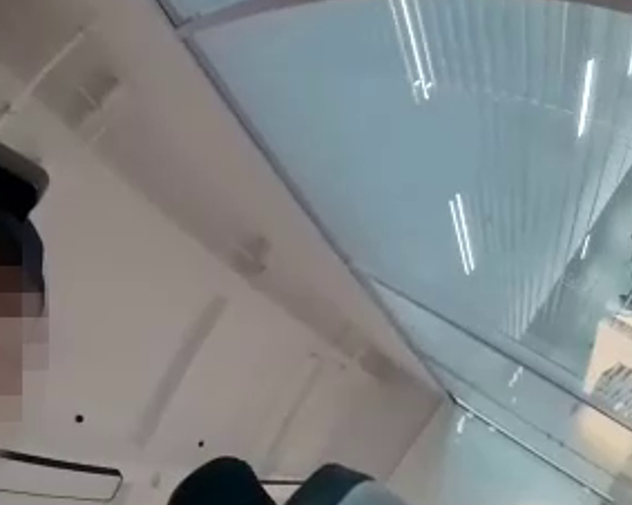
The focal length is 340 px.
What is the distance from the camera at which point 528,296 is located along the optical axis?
60.1cm

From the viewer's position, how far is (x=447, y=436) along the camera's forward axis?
3.456 m

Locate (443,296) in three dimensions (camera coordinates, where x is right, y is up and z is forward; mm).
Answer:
(362, -117, 943)

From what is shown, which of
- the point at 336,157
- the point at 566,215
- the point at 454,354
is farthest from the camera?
the point at 454,354

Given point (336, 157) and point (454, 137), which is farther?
point (336, 157)

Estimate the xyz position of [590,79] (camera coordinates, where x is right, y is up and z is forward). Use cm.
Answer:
(23.0, 18.5, 24.9)

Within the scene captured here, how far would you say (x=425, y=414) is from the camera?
3.819 metres

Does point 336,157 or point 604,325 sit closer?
point 604,325

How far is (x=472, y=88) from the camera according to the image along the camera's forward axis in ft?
1.222

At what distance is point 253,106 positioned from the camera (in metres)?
0.816

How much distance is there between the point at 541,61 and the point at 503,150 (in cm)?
13.9

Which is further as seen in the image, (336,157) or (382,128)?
(336,157)

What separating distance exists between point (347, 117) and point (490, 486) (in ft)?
13.440

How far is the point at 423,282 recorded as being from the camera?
0.967 metres

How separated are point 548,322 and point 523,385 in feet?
2.139

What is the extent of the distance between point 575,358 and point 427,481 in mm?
3736

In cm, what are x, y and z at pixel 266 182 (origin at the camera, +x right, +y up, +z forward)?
(-15.9, 22.3, 118.2)

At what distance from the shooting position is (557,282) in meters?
0.492

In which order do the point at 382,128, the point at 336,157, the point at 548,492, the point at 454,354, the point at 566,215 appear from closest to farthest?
1. the point at 566,215
2. the point at 382,128
3. the point at 336,157
4. the point at 454,354
5. the point at 548,492

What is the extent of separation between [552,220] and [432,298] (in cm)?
65.4

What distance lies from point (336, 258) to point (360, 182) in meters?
0.680

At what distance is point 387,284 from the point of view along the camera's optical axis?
122.8 cm

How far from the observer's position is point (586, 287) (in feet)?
1.434
